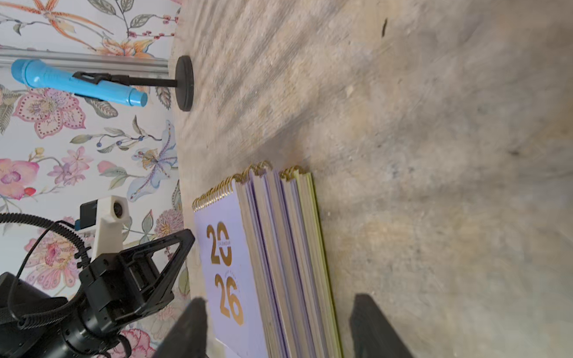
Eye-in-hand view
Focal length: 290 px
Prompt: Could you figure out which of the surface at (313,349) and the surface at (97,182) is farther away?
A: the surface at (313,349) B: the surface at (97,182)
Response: B

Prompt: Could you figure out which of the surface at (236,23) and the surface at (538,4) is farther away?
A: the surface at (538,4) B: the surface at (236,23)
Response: B

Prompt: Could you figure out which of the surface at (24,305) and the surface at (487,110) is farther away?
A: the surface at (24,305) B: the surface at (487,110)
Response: A

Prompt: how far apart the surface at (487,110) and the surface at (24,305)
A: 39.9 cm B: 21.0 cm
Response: A

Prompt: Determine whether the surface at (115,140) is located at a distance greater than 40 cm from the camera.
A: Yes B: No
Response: A

